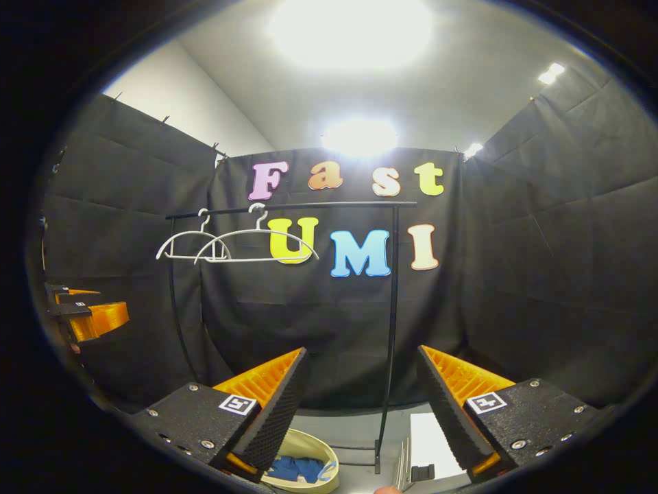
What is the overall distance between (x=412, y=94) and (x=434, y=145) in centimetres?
111.0

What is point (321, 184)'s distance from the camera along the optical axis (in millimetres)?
1362

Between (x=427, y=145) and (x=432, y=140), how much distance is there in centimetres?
12.4

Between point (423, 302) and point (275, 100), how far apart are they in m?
2.77

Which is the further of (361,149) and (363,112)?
(363,112)

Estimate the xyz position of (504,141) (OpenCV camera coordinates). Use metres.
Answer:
(0.855, -0.629, 0.723)

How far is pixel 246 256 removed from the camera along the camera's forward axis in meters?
1.33

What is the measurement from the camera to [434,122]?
212.5 cm

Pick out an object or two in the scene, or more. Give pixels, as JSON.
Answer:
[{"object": "hamper", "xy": [314, 449]}, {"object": "white board", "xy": [432, 439]}]

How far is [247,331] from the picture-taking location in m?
1.23

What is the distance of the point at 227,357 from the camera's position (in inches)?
47.40

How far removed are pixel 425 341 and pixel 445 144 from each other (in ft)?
9.61

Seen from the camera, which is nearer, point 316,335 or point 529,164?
point 529,164

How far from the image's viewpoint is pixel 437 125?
2172mm

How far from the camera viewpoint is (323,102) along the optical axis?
2079 millimetres

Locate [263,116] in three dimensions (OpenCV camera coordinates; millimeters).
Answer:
(-933, -1899, 2320)

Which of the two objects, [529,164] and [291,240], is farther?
[291,240]

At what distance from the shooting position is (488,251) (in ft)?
2.93
